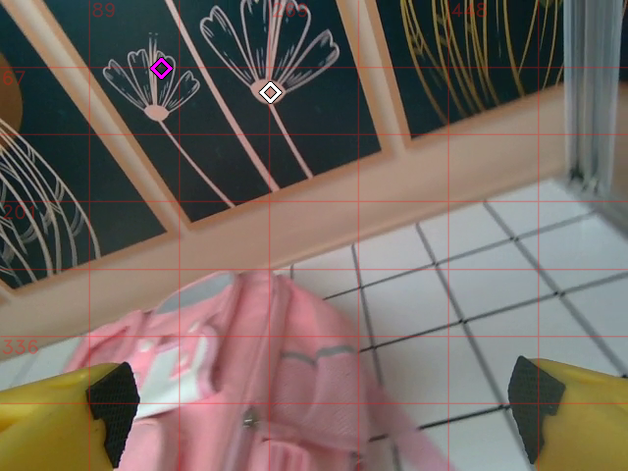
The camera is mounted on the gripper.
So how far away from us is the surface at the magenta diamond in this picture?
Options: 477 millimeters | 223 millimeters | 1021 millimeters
477 millimeters
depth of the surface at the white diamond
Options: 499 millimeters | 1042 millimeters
499 millimeters
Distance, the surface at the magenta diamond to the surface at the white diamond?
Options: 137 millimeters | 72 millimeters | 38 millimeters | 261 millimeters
137 millimeters
